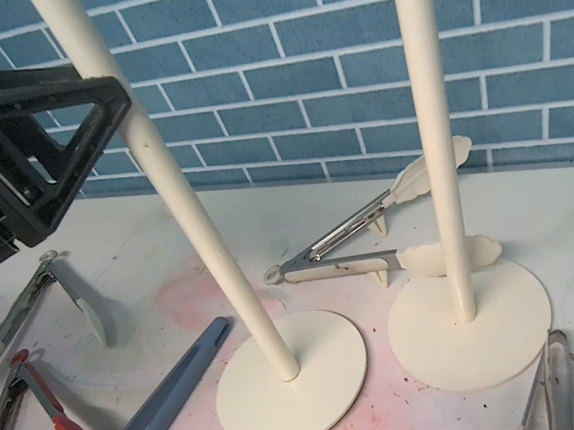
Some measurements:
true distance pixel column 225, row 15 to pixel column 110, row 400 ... 41 centimeters.
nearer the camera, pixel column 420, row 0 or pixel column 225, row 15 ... Pixel column 420, row 0.
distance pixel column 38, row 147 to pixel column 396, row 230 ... 34 centimeters.
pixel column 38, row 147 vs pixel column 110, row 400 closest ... Pixel column 38, row 147.
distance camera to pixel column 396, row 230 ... 52 centimeters.
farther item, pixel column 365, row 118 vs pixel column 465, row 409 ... Pixel column 365, row 118.
